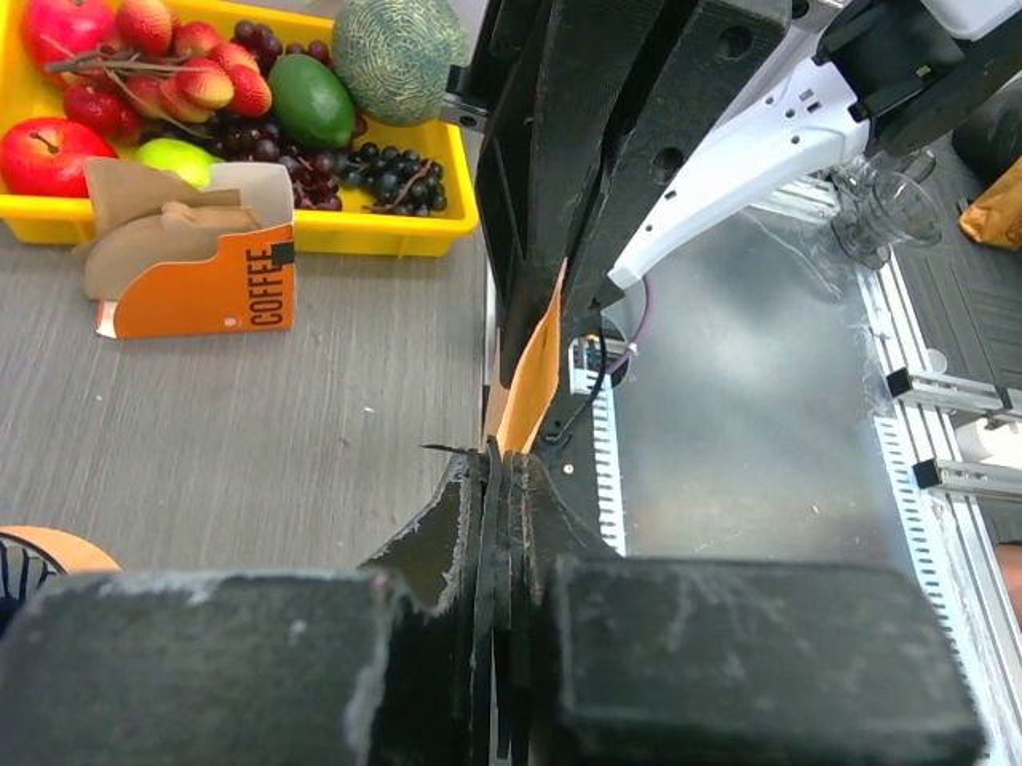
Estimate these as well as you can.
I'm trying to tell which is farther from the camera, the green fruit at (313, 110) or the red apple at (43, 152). green fruit
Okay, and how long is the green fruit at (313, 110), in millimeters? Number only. 84
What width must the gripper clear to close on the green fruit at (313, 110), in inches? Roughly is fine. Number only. 2
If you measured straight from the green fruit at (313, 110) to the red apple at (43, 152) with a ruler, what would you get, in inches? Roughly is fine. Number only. 8
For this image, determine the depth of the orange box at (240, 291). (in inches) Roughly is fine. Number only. 18
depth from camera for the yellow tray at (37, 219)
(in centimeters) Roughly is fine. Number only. 45
